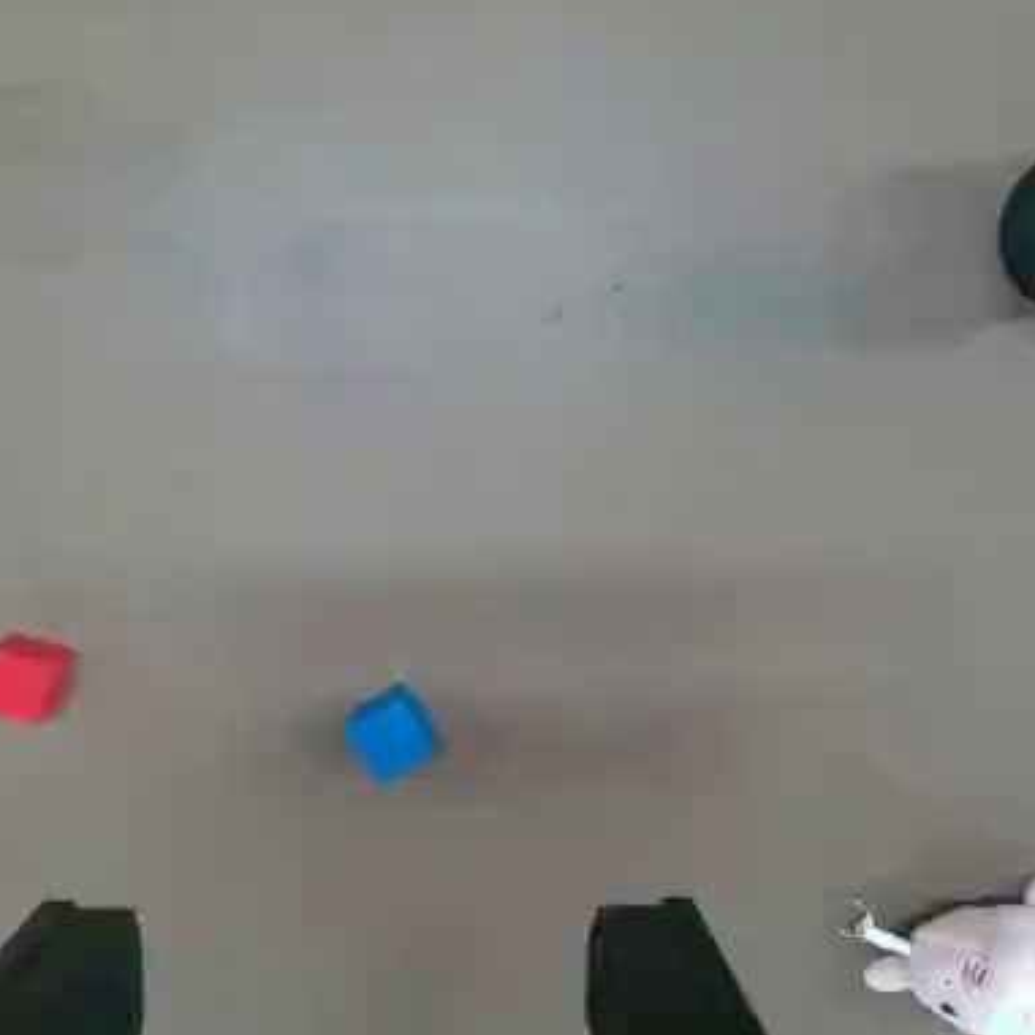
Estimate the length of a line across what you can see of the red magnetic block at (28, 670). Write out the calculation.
True size ≈ 4.4 cm
Edges: (17, 717), (37, 638)
Apparent size = √((37 − 17)² + (717 − 638)²) = 81 px
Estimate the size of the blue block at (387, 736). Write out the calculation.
True size ≈ 4.3 cm
Edges: (358, 754), (428, 713)
Apparent size = √((428 − 358)² + (754 − 713)²) = 81 px
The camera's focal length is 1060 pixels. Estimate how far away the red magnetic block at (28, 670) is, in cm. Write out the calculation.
Depth = focal length × true size ÷ apparent size = 1060 × 4.4 ÷ 81 = 57.6 cm
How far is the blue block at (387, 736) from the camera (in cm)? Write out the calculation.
Depth = focal length × true size ÷ apparent size = 1060 × 4.3 ÷ 81 = 56.3 cm
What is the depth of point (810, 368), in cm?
55.9
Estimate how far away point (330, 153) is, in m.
0.541
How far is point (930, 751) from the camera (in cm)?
59.8
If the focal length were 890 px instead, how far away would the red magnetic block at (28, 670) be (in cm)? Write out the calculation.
Depth = focal length × true size ÷ apparent size = 890 × 4.4 ÷ 81 = 48.3 cm
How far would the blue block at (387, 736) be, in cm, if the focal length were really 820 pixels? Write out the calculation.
Depth = focal length × true size ÷ apparent size = 820 × 4.3 ÷ 81 = 43.5 cm
